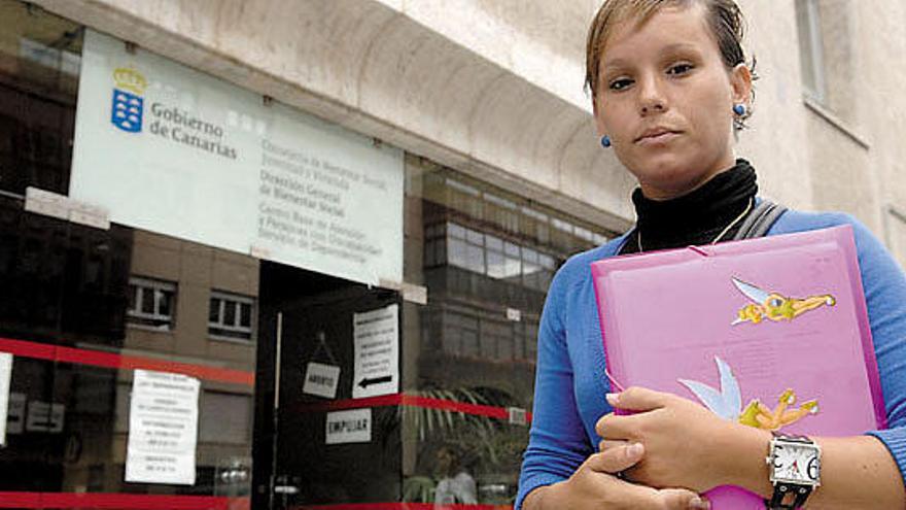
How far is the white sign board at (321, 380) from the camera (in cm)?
536.7
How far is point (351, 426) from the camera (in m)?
5.266
